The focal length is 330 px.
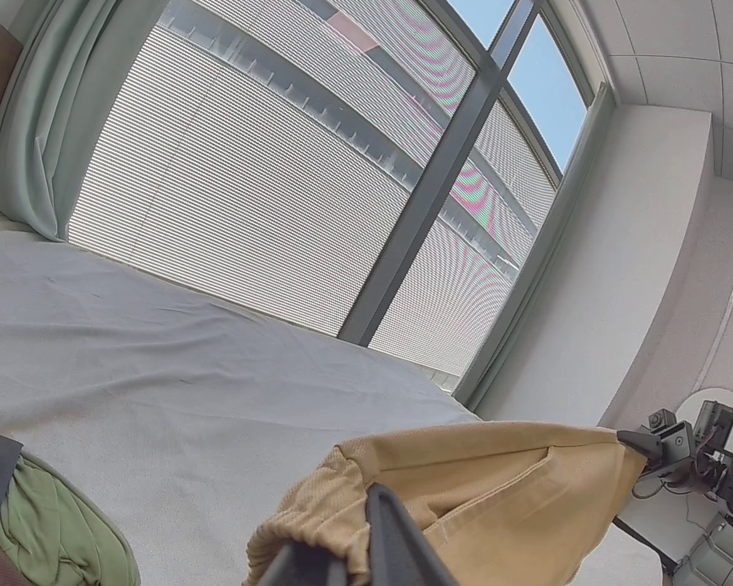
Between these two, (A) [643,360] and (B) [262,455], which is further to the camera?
(A) [643,360]

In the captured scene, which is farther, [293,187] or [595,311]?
[595,311]

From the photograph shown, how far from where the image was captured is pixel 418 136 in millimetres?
1520

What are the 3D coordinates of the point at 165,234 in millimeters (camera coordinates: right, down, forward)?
(-693, -213, 1007)

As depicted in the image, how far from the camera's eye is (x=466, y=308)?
194.8 cm

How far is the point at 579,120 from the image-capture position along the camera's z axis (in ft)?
7.178

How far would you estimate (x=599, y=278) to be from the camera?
1.873 meters

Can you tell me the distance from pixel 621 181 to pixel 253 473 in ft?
9.003

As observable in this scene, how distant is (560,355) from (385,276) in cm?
127.9

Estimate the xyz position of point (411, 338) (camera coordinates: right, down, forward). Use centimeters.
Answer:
(24.6, 24.9, 176.5)

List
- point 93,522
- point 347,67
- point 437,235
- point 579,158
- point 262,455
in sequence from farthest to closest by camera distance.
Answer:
point 579,158
point 437,235
point 347,67
point 262,455
point 93,522

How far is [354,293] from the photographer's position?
1.610 meters

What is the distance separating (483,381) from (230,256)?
1.719 metres

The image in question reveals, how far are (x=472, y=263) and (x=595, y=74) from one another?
2.002 metres

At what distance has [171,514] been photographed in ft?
0.856

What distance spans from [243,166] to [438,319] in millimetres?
1285

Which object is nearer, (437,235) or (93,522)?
(93,522)

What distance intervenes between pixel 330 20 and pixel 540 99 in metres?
1.511

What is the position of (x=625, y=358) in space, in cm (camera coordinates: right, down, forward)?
(154.4, 36.2, 160.9)

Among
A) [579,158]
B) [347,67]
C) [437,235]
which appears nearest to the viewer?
[347,67]

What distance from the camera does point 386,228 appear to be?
1593 mm

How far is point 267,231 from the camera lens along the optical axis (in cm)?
123.7

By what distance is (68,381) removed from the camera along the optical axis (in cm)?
32.3
